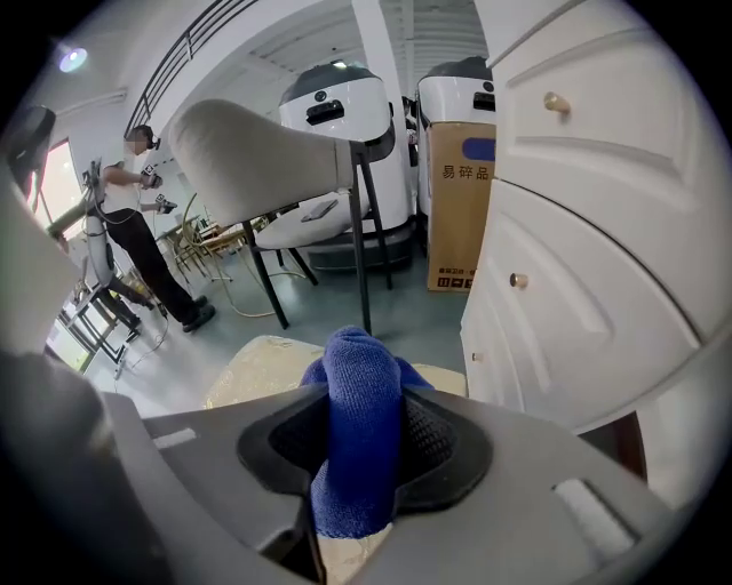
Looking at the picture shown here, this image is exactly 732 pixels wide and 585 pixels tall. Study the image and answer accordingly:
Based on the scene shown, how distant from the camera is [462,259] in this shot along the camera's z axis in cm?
64.8

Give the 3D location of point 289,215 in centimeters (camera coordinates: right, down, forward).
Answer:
(-30.1, -32.3, 62.1)

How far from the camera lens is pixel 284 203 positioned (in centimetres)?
31.1

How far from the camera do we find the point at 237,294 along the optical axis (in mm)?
1152

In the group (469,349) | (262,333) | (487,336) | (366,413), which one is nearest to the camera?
(366,413)

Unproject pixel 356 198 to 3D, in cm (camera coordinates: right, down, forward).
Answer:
(-2.3, -24.5, 39.7)

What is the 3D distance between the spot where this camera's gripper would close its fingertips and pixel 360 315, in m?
0.677

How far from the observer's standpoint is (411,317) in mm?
715

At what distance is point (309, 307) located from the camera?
0.884 m

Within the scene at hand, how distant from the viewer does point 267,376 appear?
139 millimetres

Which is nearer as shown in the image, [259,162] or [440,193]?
[259,162]

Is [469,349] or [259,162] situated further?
[469,349]

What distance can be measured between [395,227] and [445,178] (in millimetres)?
411

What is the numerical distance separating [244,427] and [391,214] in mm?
915

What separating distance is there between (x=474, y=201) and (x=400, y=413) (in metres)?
0.659

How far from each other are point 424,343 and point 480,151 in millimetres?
673

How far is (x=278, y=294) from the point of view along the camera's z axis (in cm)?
103.9

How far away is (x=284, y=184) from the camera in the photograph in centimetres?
28.4

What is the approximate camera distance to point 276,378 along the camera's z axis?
136 mm

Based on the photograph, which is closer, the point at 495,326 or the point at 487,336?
the point at 495,326

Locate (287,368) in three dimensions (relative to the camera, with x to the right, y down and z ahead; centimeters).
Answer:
(-7.1, 6.5, 14.3)

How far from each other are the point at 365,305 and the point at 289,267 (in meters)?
0.950

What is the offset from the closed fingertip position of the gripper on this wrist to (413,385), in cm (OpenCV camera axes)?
(3.6, 0.0, -1.2)

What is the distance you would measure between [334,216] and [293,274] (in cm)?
81.1

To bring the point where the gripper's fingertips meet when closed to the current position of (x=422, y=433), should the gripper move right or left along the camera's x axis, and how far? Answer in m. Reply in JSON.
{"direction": "right", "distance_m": 0.035}

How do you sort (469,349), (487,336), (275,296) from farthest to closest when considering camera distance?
(275,296) > (469,349) > (487,336)

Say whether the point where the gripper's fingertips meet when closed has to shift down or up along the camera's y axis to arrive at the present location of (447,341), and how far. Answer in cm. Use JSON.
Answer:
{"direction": "down", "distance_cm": 11.3}
